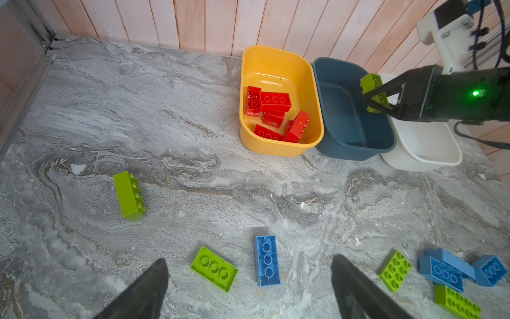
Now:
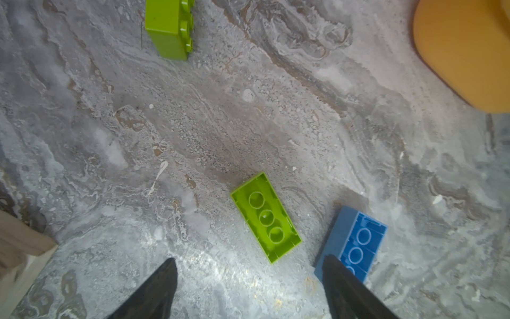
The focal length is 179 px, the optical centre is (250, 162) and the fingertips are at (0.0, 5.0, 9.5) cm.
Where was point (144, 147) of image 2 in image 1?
[135, 271]
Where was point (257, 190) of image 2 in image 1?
[204, 257]
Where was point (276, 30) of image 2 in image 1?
[183, 178]
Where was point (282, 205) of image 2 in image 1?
[221, 257]
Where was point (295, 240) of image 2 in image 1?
[235, 272]
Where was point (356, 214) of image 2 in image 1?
[256, 238]
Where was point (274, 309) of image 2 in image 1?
out of view
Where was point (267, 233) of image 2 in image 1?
[219, 277]
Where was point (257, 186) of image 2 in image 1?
[203, 254]
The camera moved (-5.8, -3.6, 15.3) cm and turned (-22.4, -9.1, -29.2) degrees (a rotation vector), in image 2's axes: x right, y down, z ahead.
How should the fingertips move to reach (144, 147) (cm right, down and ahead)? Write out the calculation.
Same point in image 1: (135, 271)
Lens distortion: small, but non-square pixels can throw off triangulation
Estimated depth ~ 13.8 cm
Right of the camera = (x - centre x) * depth / focal length = (144 - 250) * 13.8 / 179 = -8.2 cm
Down from the camera = (y - centre y) * depth / focal length = (147 - 162) * 13.8 / 179 = -1.2 cm
Offset = (right, down, depth) - fingertips = (-8.2, -1.2, 13.8) - (0.0, 5.0, 9.5) = (-8.2, -6.2, 4.3) cm
Between the fingers? no
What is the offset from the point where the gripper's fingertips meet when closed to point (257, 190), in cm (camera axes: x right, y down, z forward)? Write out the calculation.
Same point in image 1: (204, 257)
Lens distortion: small
With the camera's turn undone = (204, 257) rotated by (22.4, 9.1, 29.2) degrees = (217, 158)
Disparity in x = 217 - 257 = -40 px
Pixels from centre = 217 - 250 = -33 px
Depth = (focal length * move right - pixels from centre * move ahead) / disparity = (179 * (-5.8) - (-33) * 15.3) / (-40) = (-1038.2 - (-504.9)) / (-40) = -533.3 / (-40) = 13.3 cm
Right of the camera = (x - centre x) * depth / focal length = (257 - 250) * 13.3 / 179 = 0.5 cm
Down from the camera = (y - centre y) * depth / focal length = (190 - 162) * 13.3 / 179 = 2.1 cm
Offset = (right, down, depth) - fingertips = (0.5, 2.1, 13.3) - (0.0, 5.0, 9.5) = (0.5, -2.9, 3.8) cm
Between the fingers? no
